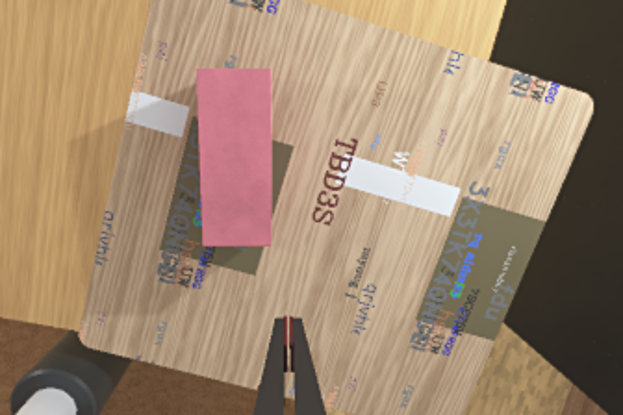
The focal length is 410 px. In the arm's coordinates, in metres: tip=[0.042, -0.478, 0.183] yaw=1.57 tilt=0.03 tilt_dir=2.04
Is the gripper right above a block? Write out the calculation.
Block: pixel (236, 156)
Where the gripper would land: (279, 197)
Offset right in the picture ≈ -0.036 m
Offset up in the picture ≈ 0.046 m
Picture right, in the arm's axes = (cos(yaw), sin(yaw)) = (cos(1.57), sin(1.57)) = (0.001, 1.000)
Picture up, in the arm's axes = (-sin(yaw), cos(yaw)) = (-1.000, 0.001)
Move = offset right × picture right + offset up × picture up = -0.036 × (0.001, 1.000) + 0.046 × (-1.000, 0.001) = (-0.046, -0.036) m
Goal = tip + move = (0.042, -0.478) + (-0.046, -0.036) = (-0.004, -0.514) m
Length of the move = √((-0.046)² + (-0.036)²) = 0.058 m
Lined up (within 0.02 m)? 0.058 ≥ 0.02, so no
